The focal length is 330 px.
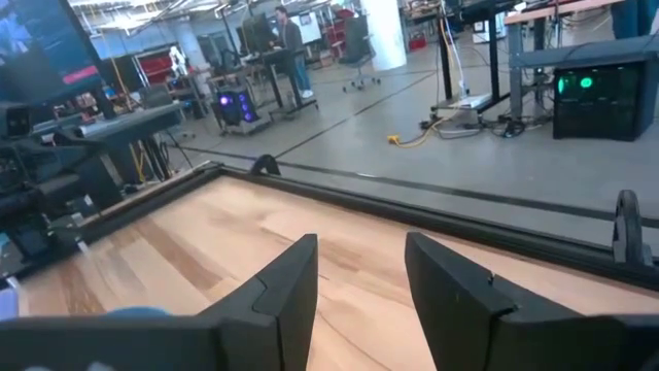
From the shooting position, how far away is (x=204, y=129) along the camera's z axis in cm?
514.7

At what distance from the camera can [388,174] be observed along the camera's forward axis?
7.954 ft

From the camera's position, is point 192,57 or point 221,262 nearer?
point 221,262

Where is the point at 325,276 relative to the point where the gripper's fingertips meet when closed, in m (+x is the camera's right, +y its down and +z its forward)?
(-0.016, 0.082, 0.271)

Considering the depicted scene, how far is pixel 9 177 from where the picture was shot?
0.45 meters

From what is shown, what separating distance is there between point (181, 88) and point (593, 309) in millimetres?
5158

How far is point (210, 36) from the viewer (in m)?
4.64

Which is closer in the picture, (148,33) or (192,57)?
(148,33)

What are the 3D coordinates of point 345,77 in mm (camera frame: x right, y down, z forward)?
(226, -1734, 5257)

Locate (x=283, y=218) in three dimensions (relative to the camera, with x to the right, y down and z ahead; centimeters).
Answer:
(-7.5, 4.9, 52.9)

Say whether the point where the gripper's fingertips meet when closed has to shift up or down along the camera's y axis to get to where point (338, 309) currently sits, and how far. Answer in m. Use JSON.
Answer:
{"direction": "down", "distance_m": 0.102}

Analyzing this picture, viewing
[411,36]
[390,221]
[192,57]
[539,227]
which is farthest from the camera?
[411,36]

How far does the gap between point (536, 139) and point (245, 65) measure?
3.61 metres

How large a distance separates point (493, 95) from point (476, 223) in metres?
3.06

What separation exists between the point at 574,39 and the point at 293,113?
325.2cm

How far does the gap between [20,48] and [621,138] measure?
2883mm

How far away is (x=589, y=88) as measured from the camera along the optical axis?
6.807ft

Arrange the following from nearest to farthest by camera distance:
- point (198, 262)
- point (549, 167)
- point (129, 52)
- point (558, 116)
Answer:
point (198, 262), point (549, 167), point (558, 116), point (129, 52)

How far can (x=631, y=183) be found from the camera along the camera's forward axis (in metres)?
1.65

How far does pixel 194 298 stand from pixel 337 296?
0.604 ft

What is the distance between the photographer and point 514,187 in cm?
188.8

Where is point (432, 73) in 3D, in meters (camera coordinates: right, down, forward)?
(1.399, -1.571, 4.582)

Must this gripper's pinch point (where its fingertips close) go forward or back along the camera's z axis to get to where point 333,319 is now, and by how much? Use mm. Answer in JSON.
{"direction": "forward", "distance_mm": 213}

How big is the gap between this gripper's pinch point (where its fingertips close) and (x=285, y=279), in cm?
4.2

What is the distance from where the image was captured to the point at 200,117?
503.4cm

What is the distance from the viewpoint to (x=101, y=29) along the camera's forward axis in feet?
13.30
